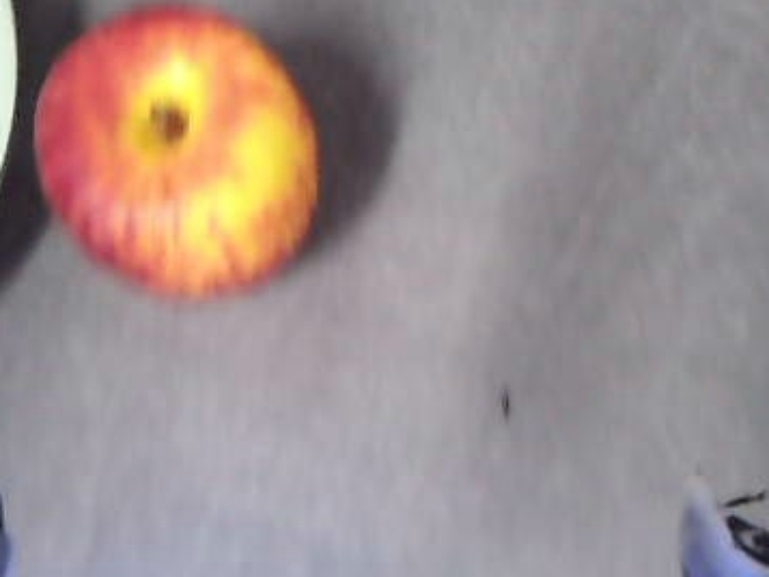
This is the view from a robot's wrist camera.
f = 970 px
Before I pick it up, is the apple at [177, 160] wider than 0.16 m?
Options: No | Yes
No
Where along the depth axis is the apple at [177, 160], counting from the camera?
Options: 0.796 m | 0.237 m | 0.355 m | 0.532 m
0.237 m
